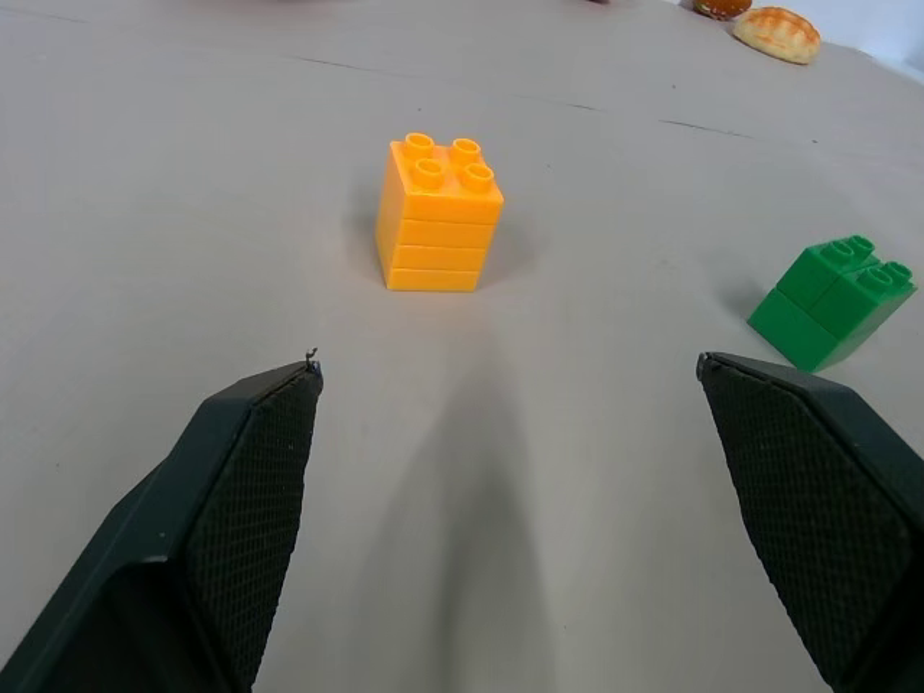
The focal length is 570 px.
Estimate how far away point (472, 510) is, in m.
0.142
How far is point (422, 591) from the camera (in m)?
0.125
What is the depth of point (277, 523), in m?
0.077
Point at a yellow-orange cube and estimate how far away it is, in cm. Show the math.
Location: (436, 217)
Opposite edges: (430, 290), (448, 147)
Size in pixels = √((448 - 430)² + (290 - 147)²) = 144 px
Real size ≈ 4.7 cm
Distance from the camera = focal length · real size / size in pixels = 570 · 4.7 / 144 = 18.6 cm
